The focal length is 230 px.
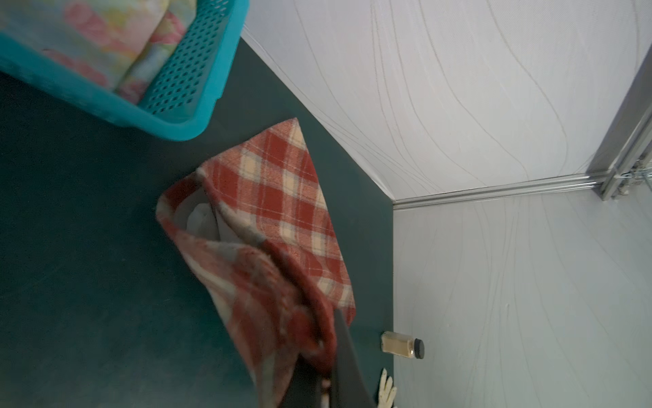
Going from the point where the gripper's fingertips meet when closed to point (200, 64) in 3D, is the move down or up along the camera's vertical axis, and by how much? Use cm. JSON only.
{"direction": "up", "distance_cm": 17.7}

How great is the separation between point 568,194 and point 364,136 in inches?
23.03

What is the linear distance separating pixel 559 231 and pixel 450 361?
443 millimetres

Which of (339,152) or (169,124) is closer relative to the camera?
(169,124)

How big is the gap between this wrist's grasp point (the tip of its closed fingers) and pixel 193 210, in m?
0.239

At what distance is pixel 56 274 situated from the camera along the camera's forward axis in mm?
196

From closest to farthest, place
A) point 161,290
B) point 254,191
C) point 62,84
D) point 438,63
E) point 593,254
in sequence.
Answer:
point 62,84 → point 161,290 → point 254,191 → point 438,63 → point 593,254

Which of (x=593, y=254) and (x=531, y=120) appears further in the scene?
(x=593, y=254)

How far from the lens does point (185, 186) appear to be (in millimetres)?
280

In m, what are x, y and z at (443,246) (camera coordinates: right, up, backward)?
(0.404, -0.153, -0.764)

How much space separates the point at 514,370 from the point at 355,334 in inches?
16.04

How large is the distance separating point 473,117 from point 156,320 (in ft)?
2.065

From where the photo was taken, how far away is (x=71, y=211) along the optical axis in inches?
8.14

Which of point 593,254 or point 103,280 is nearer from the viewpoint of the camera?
point 103,280

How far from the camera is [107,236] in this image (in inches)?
8.83

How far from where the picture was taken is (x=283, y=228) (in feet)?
1.243

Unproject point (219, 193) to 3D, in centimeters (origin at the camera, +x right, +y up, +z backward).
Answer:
(-13.6, 0.5, -29.9)

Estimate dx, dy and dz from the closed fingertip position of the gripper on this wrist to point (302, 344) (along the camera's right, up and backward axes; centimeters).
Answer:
(-0.6, 0.7, 2.1)

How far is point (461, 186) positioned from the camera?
750 mm

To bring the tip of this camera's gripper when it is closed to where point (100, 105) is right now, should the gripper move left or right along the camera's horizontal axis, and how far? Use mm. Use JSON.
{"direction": "left", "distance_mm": 150}

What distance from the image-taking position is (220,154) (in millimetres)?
327

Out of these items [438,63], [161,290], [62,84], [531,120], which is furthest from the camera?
[531,120]

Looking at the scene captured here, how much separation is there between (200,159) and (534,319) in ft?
2.695

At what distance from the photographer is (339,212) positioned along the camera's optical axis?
565mm

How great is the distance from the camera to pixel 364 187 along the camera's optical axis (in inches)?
27.48

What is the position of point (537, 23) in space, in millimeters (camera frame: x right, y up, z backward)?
(308, 234, -327)

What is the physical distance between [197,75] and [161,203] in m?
0.137
